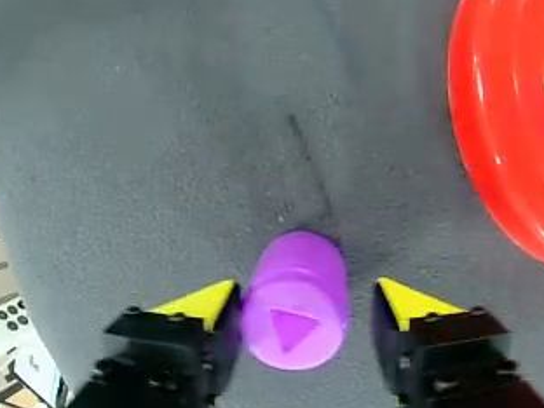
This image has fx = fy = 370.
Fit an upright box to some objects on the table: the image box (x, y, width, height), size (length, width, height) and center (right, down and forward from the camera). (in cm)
1. purple cylinder: [241, 232, 109, 138], [3.1, 2.8, 5.9], [1.0, 2.8, 12.5] cm

